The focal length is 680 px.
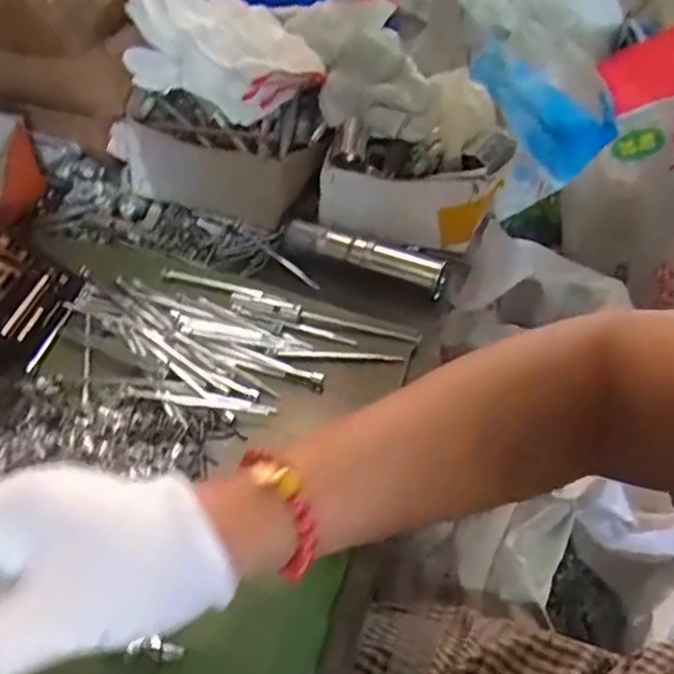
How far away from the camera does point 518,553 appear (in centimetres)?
65.8

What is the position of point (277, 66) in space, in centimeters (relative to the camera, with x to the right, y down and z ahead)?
(-4.4, -19.8, 49.9)

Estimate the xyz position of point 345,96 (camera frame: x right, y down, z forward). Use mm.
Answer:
(7, -186, 528)

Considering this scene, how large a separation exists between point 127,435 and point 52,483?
0.476 ft

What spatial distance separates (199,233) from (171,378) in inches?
5.93

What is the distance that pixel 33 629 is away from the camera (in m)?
0.23

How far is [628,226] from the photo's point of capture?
1.05m

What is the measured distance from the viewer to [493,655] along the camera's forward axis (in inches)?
17.05

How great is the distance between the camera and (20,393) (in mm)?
408

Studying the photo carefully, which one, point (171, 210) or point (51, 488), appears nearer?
point (51, 488)

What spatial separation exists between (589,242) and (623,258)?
61 millimetres

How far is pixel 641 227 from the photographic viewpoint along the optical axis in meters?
1.05

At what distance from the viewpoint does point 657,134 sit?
1.00 m

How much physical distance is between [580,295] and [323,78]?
1.925 ft

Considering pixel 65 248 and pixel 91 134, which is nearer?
pixel 65 248

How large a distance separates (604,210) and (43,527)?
3.310 feet

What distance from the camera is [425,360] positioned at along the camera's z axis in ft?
1.50

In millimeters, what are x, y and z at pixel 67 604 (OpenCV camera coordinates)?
(-92, 91, 232)

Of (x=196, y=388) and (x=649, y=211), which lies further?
(x=649, y=211)

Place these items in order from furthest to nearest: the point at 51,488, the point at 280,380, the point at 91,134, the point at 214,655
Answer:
the point at 91,134 → the point at 280,380 → the point at 214,655 → the point at 51,488

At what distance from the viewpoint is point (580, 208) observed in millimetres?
1073

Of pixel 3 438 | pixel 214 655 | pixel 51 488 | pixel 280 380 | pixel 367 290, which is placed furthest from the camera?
pixel 367 290

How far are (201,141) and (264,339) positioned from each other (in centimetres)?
15.8
